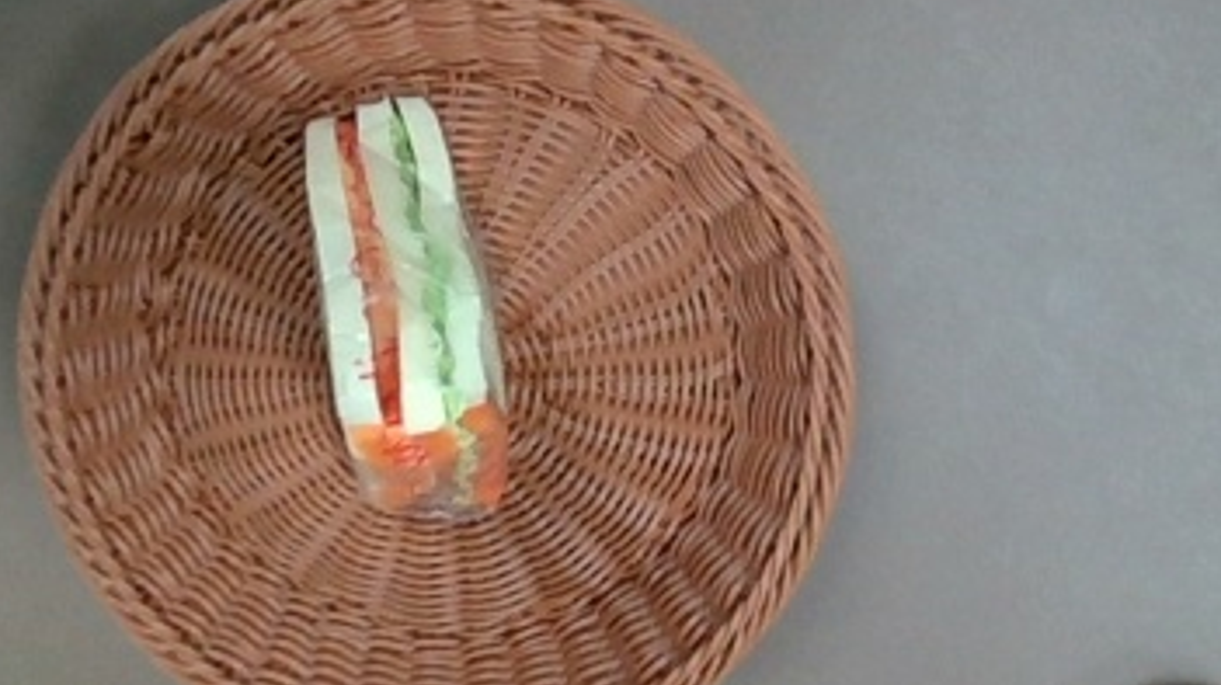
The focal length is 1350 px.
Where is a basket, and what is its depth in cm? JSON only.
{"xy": [645, 224], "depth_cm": 49.1}
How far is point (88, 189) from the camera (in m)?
0.464
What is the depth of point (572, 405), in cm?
50.3
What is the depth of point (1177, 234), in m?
0.487
